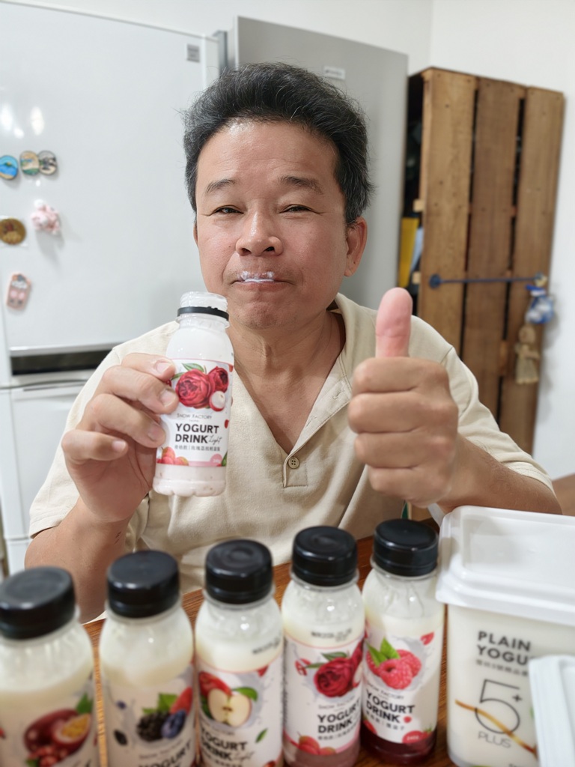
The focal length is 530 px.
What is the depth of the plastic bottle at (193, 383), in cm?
42.4
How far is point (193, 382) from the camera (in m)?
0.40
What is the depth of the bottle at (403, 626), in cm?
37.1
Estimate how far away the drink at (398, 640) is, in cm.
37.1
